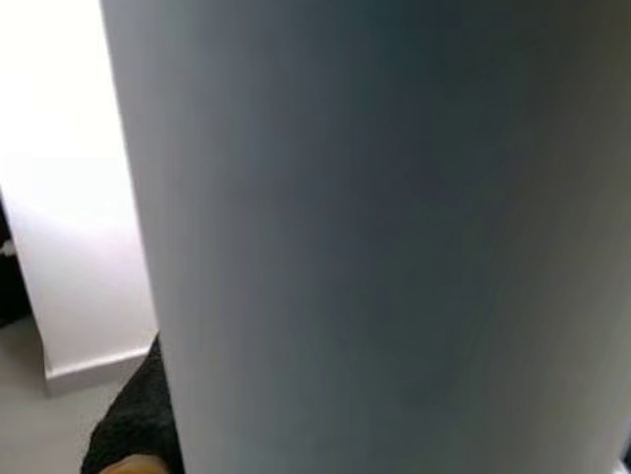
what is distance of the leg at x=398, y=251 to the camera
4.8 centimeters
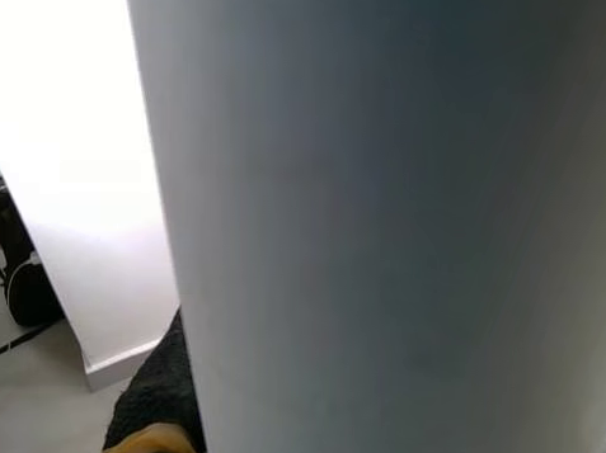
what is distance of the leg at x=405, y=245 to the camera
4.9 centimeters
